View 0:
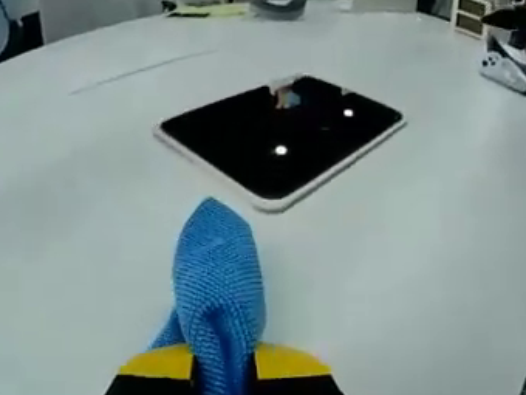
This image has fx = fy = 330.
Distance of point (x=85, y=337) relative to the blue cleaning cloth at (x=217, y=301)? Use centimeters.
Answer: ~10 cm.
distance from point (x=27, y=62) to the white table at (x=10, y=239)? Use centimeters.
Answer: ~70 cm.
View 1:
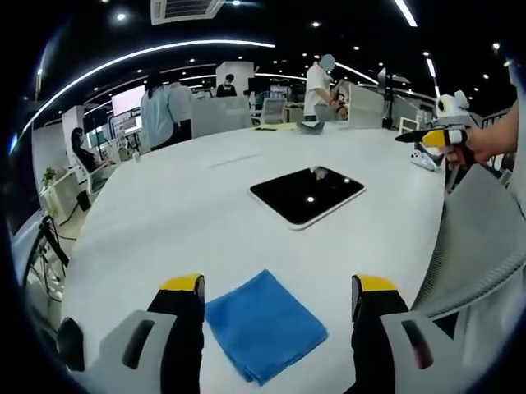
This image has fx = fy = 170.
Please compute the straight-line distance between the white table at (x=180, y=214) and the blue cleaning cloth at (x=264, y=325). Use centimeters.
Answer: ~27 cm.
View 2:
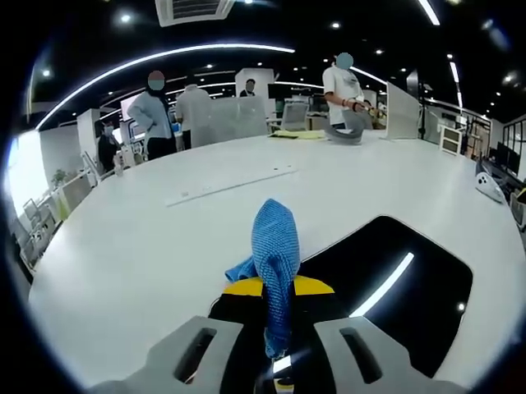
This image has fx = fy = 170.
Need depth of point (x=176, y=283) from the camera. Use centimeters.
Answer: ~13 cm.
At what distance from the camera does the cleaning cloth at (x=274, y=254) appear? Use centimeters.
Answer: ~10 cm.
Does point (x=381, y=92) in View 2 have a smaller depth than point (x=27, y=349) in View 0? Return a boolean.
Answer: False
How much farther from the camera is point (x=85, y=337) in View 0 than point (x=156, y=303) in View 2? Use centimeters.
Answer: 4 cm.
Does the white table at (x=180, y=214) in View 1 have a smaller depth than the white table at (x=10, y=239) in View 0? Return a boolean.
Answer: False
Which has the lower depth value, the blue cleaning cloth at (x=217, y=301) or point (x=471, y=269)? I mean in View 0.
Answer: The blue cleaning cloth at (x=217, y=301).
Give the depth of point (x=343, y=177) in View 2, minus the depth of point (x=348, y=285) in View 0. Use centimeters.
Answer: 15 cm.
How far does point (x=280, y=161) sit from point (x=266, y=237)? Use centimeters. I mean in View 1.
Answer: ~33 cm.
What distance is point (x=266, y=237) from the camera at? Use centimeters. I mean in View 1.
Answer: ~26 cm.
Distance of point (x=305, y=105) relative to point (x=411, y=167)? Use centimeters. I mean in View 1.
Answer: ~149 cm.
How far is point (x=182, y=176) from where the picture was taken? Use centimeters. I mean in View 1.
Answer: ~47 cm.
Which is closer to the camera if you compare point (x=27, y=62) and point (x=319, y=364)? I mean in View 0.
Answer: Point (x=319, y=364).
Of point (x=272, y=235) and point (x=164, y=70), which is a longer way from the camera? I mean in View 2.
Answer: Point (x=164, y=70).
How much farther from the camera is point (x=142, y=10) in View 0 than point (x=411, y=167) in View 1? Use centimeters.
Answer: 51 cm.
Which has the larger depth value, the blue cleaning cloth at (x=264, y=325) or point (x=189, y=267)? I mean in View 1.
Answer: Point (x=189, y=267).
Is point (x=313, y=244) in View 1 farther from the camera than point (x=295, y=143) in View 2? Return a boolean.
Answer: False
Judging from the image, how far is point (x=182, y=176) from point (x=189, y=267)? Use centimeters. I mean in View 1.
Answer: ~35 cm.
